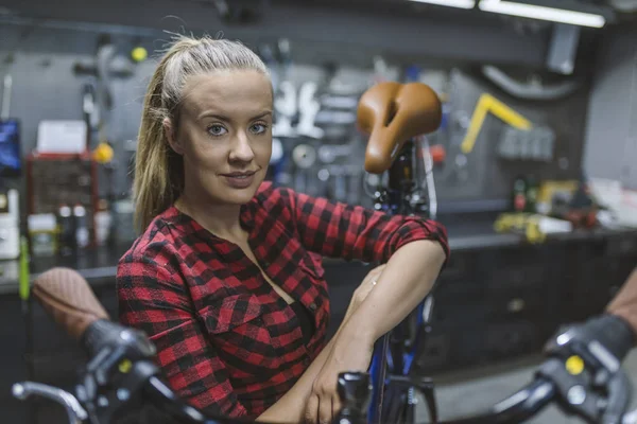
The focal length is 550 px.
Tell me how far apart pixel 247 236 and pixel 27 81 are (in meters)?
2.00

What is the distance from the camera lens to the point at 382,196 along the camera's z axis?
1203 millimetres

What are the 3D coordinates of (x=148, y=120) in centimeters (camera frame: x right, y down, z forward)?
(-29, -16, 93)

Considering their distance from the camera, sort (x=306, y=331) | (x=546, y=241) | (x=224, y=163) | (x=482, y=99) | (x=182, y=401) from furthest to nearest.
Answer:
(x=482, y=99) > (x=546, y=241) > (x=306, y=331) > (x=224, y=163) > (x=182, y=401)

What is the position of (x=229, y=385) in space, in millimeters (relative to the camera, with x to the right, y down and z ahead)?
(-136, 267, 844)

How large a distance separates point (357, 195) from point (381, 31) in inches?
38.2

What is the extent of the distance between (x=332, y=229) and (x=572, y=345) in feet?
2.21

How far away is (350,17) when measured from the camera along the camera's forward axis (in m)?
3.09

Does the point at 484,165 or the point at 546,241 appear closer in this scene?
the point at 546,241

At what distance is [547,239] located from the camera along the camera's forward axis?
9.96ft

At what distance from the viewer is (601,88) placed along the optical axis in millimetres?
3936

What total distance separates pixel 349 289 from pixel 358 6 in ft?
7.87

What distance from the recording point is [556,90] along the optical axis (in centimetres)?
388

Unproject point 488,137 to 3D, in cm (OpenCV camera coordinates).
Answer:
(114, -50, 367)

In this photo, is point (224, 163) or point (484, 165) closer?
point (224, 163)

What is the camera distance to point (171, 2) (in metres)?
2.68

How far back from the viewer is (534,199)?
3756 mm

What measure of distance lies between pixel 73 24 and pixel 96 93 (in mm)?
317

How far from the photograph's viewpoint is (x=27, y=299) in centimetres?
175

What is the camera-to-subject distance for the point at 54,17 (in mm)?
2465

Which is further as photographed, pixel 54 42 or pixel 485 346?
pixel 485 346

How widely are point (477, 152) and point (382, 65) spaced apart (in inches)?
35.3

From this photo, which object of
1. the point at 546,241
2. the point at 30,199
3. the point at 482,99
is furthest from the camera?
the point at 482,99
